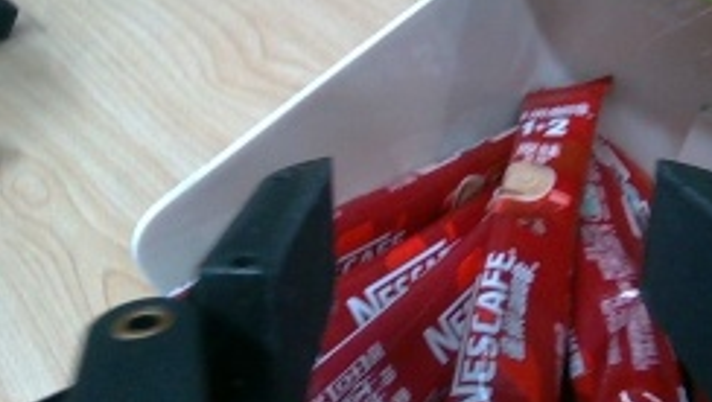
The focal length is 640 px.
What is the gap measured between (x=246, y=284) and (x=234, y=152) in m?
0.063

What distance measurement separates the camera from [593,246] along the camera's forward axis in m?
0.148

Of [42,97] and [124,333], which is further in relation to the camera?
[42,97]

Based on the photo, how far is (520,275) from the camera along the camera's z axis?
133mm

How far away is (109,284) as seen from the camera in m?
0.255

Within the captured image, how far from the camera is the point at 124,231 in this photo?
0.271 meters

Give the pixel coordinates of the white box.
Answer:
[249, 182]

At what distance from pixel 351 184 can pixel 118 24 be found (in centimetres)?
25.4

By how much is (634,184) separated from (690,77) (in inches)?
1.26

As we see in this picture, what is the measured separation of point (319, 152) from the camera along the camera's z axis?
14.4 centimetres

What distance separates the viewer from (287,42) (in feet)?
1.066

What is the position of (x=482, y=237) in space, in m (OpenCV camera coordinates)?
(0.032, 0.009, 0.155)

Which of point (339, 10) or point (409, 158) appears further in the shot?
point (339, 10)

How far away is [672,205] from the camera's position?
0.087 metres

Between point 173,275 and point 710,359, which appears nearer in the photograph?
point 710,359

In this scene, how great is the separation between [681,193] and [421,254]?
0.249ft

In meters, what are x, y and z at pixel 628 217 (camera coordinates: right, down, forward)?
(0.069, 0.004, 0.155)

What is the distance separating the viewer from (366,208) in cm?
15.4
